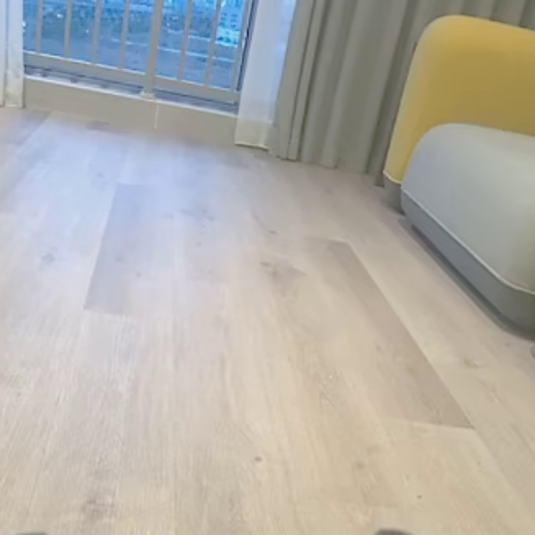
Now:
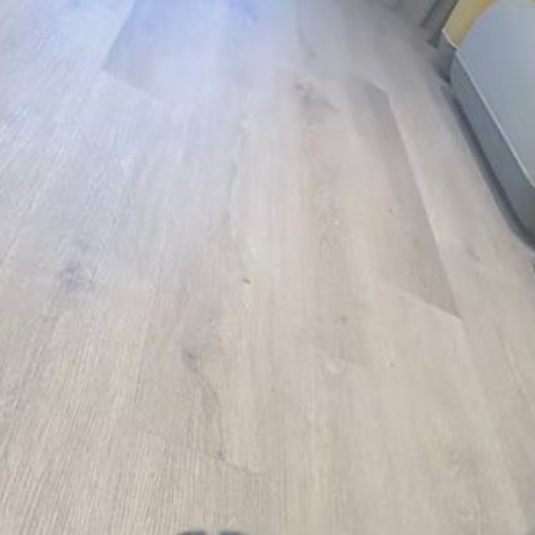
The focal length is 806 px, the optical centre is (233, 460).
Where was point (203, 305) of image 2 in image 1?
[225, 496]
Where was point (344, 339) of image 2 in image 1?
[368, 487]
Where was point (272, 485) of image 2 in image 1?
out of view
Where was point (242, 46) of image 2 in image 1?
[208, 245]
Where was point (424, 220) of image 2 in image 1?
[417, 347]
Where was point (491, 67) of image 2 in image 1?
[439, 191]
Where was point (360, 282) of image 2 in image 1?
[371, 426]
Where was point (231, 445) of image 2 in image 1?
out of view
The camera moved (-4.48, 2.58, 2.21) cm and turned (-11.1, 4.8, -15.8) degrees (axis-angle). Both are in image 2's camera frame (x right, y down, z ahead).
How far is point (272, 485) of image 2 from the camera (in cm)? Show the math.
Match in image 1: out of view, so can't triangulate
Depth by eye ≈ 85.5 cm
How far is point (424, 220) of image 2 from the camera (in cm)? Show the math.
Match in image 1: (417, 347)
Lens distortion: small
Corrected for the turn = (417, 347) rotated by (11.1, -4.8, 15.8) degrees = (400, 234)
Disparity in x = 400 - 424 = -24 px
Pixels from centre = 400 - 233 = 167 px
Depth = (focal length × move right - pixels from centre × move ahead) / disparity = (806 × (-4.48) - 167 × 2.21) / (-24) = (-3610.88 - 369.07) / (-24) = -3979.95 / (-24) = 165.8 cm
